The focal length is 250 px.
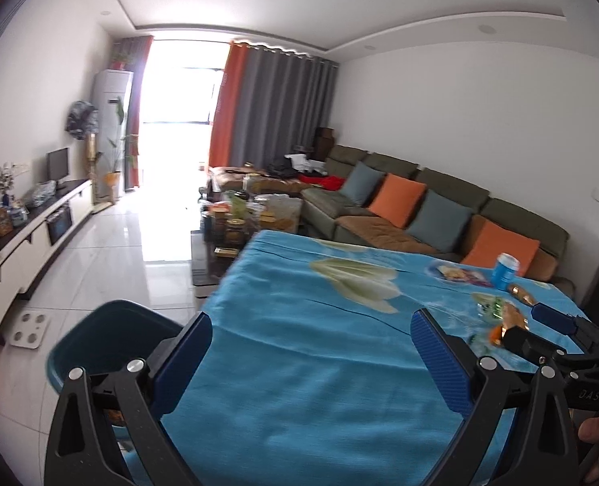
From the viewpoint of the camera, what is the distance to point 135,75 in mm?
2292

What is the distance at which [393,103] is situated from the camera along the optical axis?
2475 mm

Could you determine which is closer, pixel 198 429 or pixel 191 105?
pixel 198 429

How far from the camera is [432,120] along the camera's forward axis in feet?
6.62

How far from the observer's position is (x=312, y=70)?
3348 millimetres

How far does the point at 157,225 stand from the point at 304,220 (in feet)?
4.92

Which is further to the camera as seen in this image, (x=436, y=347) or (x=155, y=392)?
(x=436, y=347)

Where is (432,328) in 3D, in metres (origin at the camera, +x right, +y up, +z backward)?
(0.054, -0.035, -0.086)

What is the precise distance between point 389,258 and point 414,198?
156.8 cm

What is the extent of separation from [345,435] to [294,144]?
13.352 feet

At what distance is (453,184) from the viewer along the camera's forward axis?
1.69 metres

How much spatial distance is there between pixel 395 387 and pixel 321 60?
14.657ft

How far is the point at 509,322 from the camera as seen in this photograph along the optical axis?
0.895 feet

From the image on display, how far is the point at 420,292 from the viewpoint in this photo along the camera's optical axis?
0.38 meters

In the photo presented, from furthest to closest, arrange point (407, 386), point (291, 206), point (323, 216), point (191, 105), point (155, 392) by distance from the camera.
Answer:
point (191, 105), point (323, 216), point (291, 206), point (407, 386), point (155, 392)

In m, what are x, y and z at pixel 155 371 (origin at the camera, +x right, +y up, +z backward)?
(-0.048, -0.042, -0.063)

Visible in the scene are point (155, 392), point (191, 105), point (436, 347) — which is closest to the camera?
point (155, 392)

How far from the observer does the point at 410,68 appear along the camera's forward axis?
2156mm

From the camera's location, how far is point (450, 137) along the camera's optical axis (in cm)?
185.1

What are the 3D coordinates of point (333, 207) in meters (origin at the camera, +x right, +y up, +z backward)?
(0.281, 0.298, -2.054)

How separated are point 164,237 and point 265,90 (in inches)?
106.40

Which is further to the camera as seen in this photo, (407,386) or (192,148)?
(192,148)

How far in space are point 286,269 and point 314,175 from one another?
270.8cm
